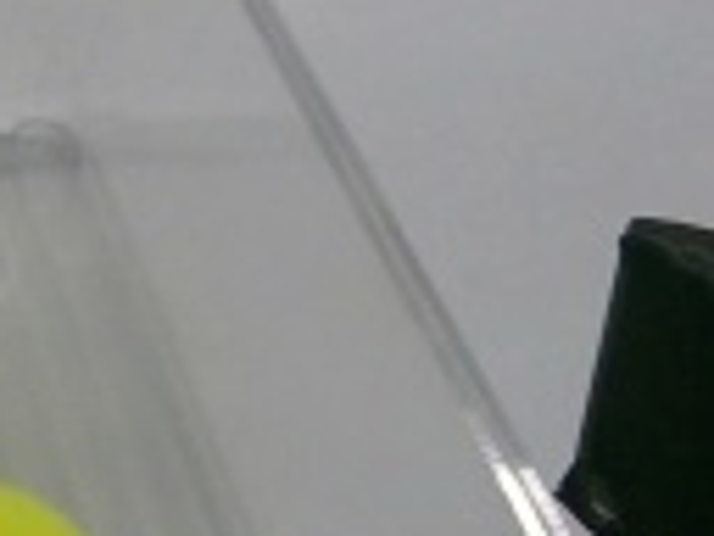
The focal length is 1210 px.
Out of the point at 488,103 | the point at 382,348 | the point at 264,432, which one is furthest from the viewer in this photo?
the point at 488,103

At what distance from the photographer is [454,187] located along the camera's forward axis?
0.320m

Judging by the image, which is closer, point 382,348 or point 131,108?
point 382,348

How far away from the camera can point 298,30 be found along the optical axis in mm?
339

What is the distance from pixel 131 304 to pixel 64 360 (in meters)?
0.022

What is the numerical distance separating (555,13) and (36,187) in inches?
7.10

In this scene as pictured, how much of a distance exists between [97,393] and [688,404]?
16.0 centimetres

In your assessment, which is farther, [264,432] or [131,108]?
[131,108]

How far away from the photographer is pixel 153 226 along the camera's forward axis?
26.5 centimetres

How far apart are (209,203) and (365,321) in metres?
0.059

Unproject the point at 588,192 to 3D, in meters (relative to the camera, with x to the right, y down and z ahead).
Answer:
(0.056, -0.018, 0.338)

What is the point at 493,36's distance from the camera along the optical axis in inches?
14.51

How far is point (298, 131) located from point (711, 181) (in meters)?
0.187

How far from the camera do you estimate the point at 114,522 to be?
0.727 ft

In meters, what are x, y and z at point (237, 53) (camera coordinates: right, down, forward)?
(-0.021, -0.037, 0.215)

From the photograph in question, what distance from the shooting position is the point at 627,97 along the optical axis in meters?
0.371

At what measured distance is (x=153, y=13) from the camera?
0.242m

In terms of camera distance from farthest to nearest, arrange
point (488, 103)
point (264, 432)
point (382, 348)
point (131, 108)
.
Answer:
point (488, 103) → point (131, 108) → point (264, 432) → point (382, 348)

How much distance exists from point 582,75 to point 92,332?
0.179 metres

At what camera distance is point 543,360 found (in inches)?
11.51

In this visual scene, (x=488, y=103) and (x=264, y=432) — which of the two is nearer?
(x=264, y=432)

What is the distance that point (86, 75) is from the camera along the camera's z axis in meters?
0.280

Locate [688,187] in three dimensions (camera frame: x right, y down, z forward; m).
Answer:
(0.083, -0.020, 0.354)
